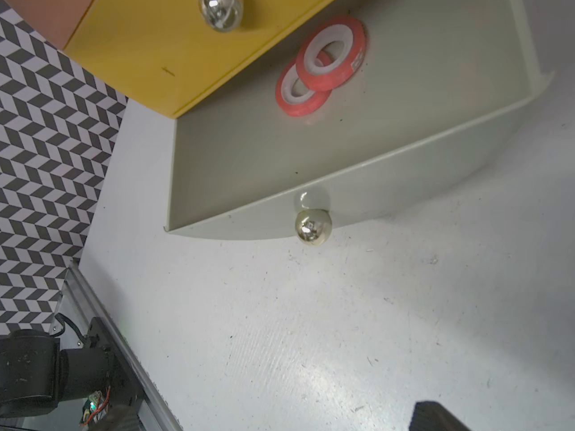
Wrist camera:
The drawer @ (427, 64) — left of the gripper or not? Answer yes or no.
No
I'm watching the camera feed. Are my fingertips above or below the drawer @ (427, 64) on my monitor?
Below
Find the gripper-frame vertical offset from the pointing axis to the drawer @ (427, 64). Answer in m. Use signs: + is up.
0.10
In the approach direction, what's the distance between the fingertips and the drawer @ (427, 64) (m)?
0.14
